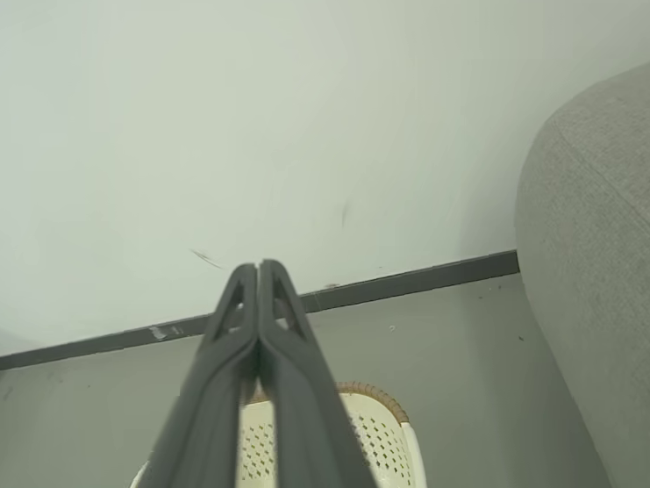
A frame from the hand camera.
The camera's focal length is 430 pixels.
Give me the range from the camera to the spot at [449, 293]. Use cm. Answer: approximately 71.9 centimeters
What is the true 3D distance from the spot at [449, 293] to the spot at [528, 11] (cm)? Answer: approximately 38.8 centimeters
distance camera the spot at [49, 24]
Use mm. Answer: approximately 489 millimeters
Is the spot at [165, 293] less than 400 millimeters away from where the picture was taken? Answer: no
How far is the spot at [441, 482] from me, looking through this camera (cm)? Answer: approximately 50.8 centimeters
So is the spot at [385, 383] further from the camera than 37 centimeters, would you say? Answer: yes
